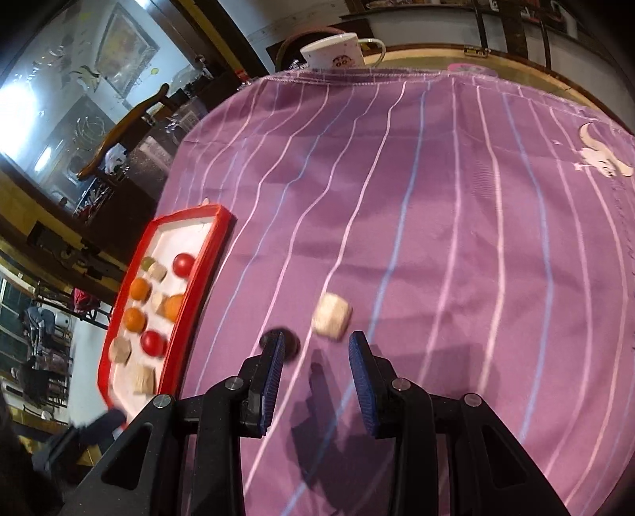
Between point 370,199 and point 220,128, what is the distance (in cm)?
33.3

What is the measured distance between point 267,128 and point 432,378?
384 millimetres

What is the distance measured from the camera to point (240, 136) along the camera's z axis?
1.138 ft

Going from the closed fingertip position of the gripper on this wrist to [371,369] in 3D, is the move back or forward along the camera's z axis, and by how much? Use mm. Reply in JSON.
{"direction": "back", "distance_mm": 42}

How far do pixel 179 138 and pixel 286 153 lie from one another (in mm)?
382

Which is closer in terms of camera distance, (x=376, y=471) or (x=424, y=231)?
(x=376, y=471)

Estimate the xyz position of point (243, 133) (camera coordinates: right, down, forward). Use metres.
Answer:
(-0.118, -0.236, 0.350)

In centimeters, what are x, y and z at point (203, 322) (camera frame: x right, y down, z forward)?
(-11.2, 5.0, 22.6)

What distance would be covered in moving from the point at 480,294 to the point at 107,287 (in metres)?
1.529

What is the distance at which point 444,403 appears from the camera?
0.223 ft

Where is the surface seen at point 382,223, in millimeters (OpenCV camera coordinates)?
(56, -40, 189)

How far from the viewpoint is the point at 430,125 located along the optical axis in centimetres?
21.6

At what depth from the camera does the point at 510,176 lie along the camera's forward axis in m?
0.153

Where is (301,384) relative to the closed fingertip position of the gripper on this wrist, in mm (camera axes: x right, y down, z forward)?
(-10, 43, 33)

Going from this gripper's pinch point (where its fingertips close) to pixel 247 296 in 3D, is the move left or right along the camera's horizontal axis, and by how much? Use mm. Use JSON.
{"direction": "left", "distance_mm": 61}

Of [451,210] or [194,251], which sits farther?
[194,251]

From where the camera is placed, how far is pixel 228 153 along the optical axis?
33.3 cm

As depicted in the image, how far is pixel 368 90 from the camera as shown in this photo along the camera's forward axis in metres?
0.303

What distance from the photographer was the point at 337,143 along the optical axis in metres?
0.264

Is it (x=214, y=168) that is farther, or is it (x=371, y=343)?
(x=214, y=168)

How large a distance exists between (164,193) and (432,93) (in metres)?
0.483

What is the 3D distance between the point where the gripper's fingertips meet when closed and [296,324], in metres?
0.058

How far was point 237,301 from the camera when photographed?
217 millimetres

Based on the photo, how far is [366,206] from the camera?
202mm

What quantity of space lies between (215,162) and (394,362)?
36.3 centimetres

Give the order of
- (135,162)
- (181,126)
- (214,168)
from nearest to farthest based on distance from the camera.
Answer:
(214,168), (181,126), (135,162)

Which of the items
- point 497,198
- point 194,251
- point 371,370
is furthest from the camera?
point 194,251
